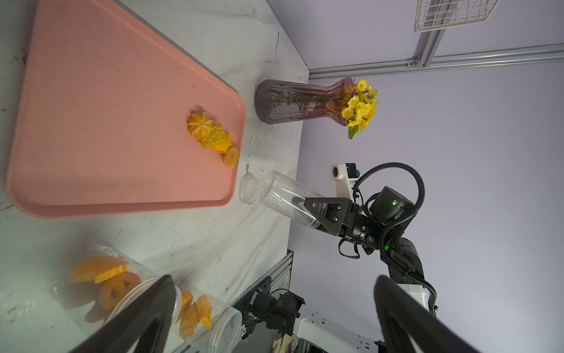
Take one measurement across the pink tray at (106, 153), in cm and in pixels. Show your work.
True size ≈ 22.2 cm
Edges: (116, 213), (144, 25)
Size in the image = √((144 - 116)² + (213 - 25)²) = 190 px
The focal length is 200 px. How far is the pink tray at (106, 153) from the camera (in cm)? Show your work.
Distance from the camera = focal length · true size / size in the image = 200 · 22.2 / 190 = 23.4 cm
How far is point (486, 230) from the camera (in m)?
0.597
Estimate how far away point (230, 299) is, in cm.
50.4
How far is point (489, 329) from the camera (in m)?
0.592
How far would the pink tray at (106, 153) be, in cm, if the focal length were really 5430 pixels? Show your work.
Distance from the camera = focal length · true size / size in the image = 5430 · 22.2 / 190 = 634.5 cm
